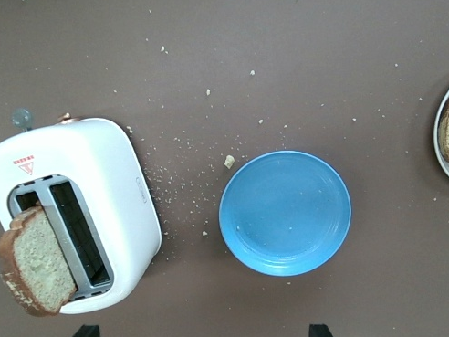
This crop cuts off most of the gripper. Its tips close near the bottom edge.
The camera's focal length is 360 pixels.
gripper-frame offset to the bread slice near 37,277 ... 185 mm to the left; 35 mm down; 192 mm forward
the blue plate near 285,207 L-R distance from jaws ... 97 mm to the right
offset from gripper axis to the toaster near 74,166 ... 155 mm to the left; 77 mm up
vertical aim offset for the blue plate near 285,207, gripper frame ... 14 mm up
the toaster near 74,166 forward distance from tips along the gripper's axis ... 221 mm
